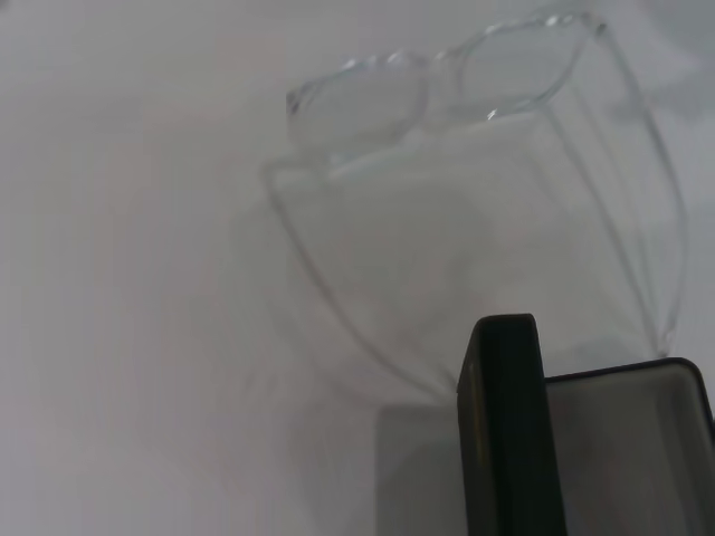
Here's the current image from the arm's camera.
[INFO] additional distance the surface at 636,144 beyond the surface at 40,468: 6 cm
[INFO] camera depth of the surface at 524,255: 30 cm
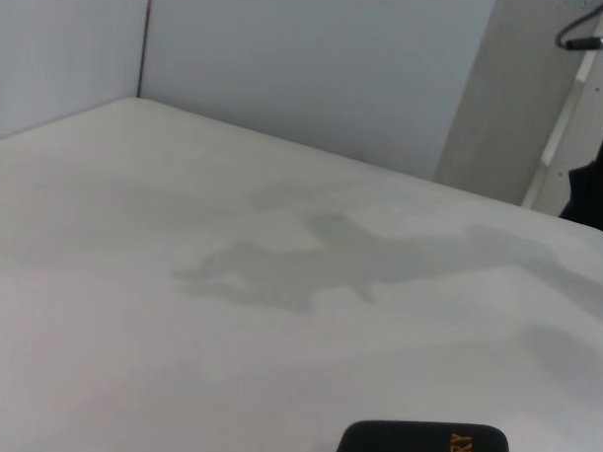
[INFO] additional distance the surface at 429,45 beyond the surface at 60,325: 39 cm
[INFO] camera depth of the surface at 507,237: 60 cm
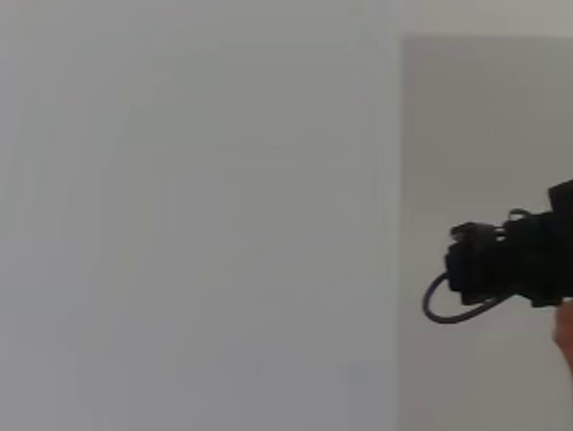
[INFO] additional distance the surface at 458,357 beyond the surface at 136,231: 98 cm
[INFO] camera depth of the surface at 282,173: 92 cm
